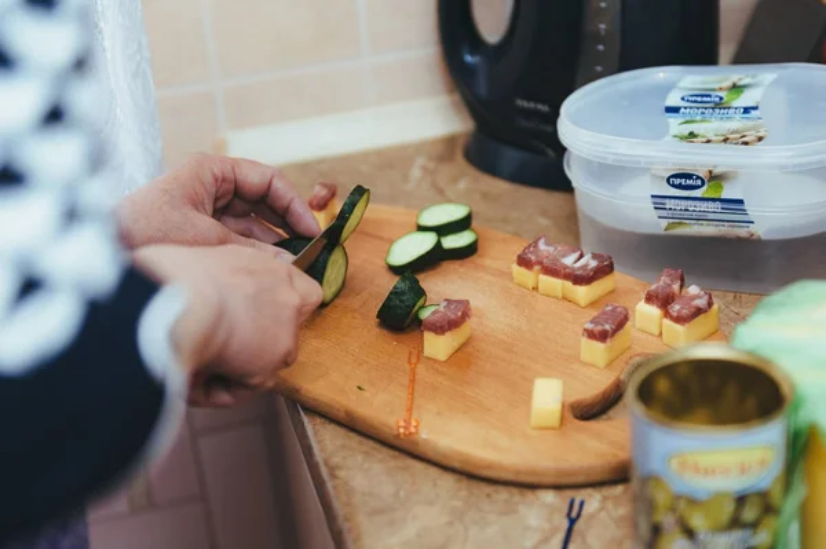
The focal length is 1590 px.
Which lies at the greater depth: pixel (x=628, y=15) or pixel (x=454, y=442)?
Answer:
pixel (x=628, y=15)
Taking depth into account, what's the distance between pixel (x=628, y=15) and pixel (x=454, y=442)?
Answer:
0.355 m
In this picture, how far from the camera is the yellow cheese cube at pixel (x=691, y=329)?
Answer:
0.892 m
How far away does the wooden cutting board at pixel (x=474, y=373) sit from the point where this was shot?
Answer:
0.888 m
Distance from camera to pixel (x=711, y=216): does it exceed 2.3 m? (Y/N)
Answer:
N
